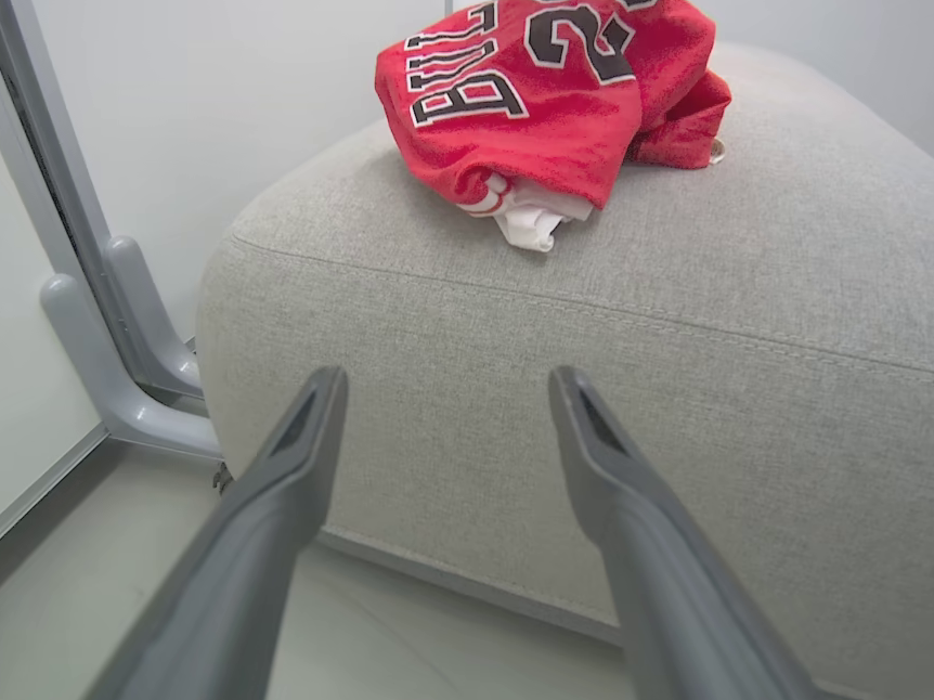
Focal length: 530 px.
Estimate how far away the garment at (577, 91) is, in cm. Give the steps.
Real size: about 18.7 cm
Endpoints: (416, 175), (712, 22)
Size in pixels = sqrt((712 - 416)^2 + (175 - 22)^2) = 333 px
Depth = focal length * real size / size in pixels = 530 * 18.7 / 333 = 29.8 cm
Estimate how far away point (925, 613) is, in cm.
25.4
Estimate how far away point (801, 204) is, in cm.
29.9
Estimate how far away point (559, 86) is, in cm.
29.6
